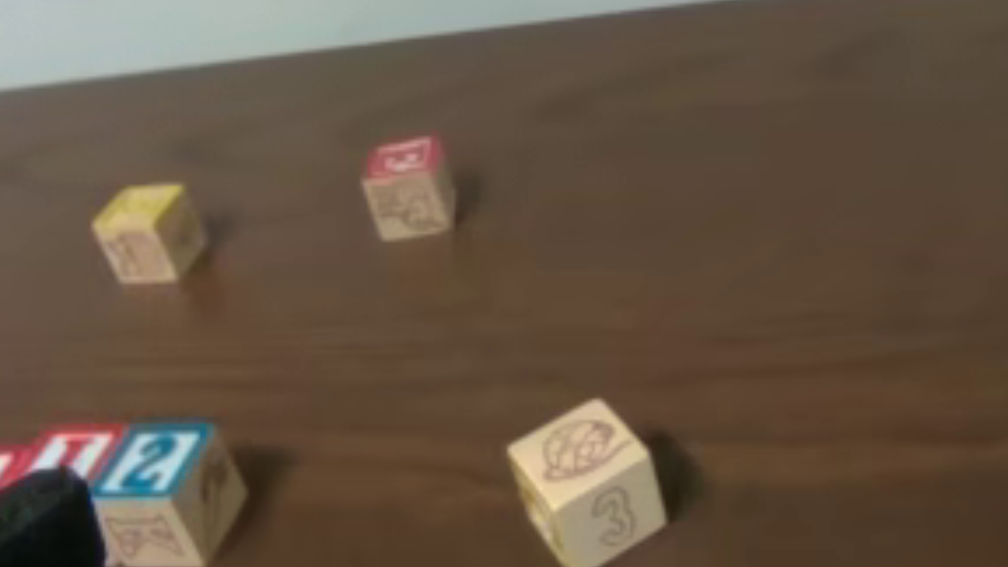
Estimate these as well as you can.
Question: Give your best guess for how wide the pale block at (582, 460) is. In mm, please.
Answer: 35 mm

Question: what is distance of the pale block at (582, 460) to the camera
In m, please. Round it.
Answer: 0.30 m

